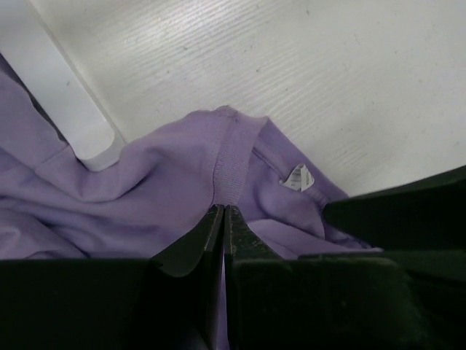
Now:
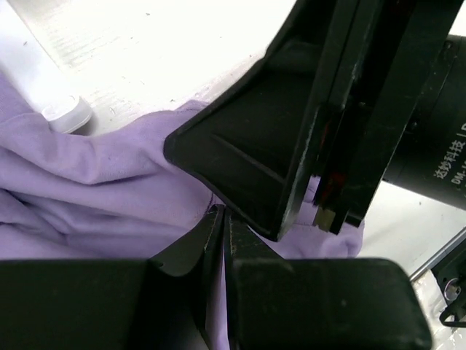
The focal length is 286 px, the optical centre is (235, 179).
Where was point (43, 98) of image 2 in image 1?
[80, 136]
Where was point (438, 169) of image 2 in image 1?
moved
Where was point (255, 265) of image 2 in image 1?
on the gripper
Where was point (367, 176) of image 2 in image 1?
moved
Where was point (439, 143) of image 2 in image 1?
moved
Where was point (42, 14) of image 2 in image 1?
[85, 52]
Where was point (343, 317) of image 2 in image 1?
on the gripper
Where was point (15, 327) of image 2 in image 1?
on the gripper
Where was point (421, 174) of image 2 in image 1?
moved
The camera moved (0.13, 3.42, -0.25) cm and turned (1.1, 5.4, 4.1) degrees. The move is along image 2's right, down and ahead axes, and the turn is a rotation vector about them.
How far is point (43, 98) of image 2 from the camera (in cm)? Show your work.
Same point in image 1: (80, 136)
Lens distortion: small
With the camera's turn undone = (80, 136) rotated by (-1.1, -5.4, -4.1) degrees = (41, 152)
Parallax in y = 152 - 98 = 54 px
Pixels from centre = 152 - 179 = -27 px
Depth = (focal length · move down - pixels from centre · move ahead) / parallax = (286 · 3.42 - (-27) · (-0.25)) / 54 = (978.12 - 6.75) / 54 = 971.37 / 54 = 18.0 cm
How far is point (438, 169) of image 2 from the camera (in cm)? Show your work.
Same point in image 1: it moved, so can't triangulate
Depth by eye ≈ 9.4 cm
